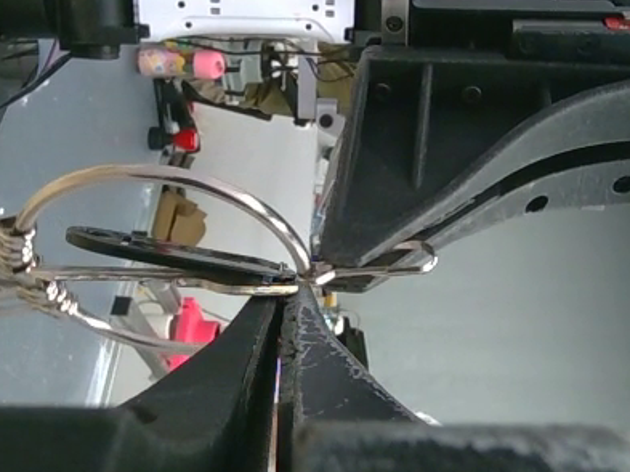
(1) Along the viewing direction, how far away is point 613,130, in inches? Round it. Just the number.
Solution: 8
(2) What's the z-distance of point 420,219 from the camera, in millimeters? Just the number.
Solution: 176
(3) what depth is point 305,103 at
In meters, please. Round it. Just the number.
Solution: 1.00
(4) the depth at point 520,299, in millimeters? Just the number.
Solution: 3193
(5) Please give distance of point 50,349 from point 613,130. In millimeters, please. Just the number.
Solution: 685
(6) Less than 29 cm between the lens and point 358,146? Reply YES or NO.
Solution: YES.
